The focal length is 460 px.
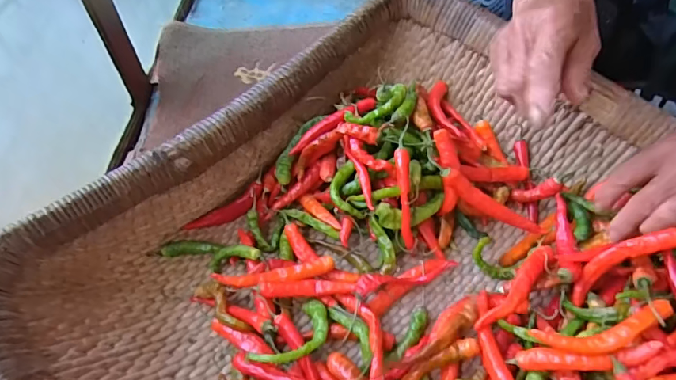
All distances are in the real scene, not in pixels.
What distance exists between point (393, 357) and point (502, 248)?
6.39 inches

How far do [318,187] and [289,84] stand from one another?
0.382ft

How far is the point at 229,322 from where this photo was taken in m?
0.425

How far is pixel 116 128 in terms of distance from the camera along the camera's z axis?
1015mm

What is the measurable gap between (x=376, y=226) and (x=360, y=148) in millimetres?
79

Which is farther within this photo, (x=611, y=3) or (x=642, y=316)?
(x=611, y=3)

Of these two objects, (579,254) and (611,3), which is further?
(611,3)

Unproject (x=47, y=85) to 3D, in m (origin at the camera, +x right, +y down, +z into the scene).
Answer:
(-0.506, -0.181, 0.796)

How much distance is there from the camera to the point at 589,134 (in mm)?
486

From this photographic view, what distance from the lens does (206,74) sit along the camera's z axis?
115.6cm

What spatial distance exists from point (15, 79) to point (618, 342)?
85.6 cm

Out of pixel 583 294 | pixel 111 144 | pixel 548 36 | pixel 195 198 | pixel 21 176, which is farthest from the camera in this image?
pixel 111 144

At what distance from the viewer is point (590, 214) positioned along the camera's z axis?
0.444m

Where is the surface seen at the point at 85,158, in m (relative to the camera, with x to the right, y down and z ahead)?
(-0.504, -0.062, 0.911)

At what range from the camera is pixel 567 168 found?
49.9cm

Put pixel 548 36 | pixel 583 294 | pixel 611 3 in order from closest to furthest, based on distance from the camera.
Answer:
pixel 548 36 → pixel 583 294 → pixel 611 3

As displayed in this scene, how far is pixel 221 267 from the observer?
480 mm

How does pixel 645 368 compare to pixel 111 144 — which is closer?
pixel 645 368

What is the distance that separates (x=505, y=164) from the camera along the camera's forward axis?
503 millimetres

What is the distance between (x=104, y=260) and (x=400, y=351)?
0.298 metres

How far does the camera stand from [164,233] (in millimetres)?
489

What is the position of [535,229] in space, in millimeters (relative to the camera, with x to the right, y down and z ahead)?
(192, 38, 443)

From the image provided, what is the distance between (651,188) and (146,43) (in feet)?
3.739
